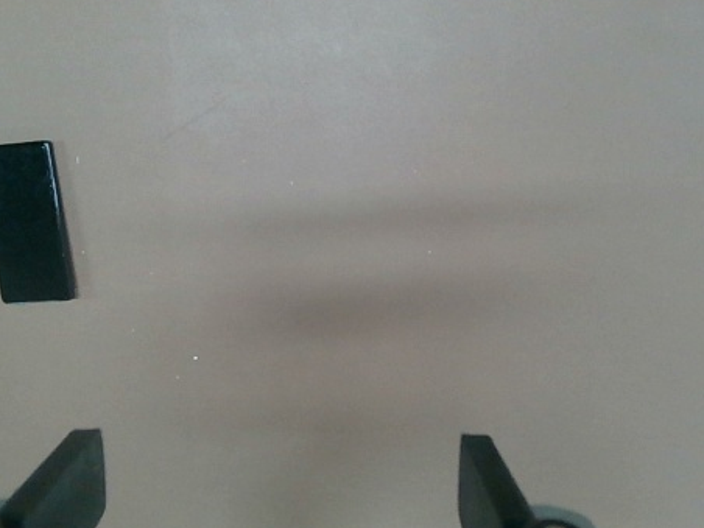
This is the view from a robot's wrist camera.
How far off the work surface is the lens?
57.6 centimeters

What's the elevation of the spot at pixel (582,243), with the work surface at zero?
0.0 centimeters

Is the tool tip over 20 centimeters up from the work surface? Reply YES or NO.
YES

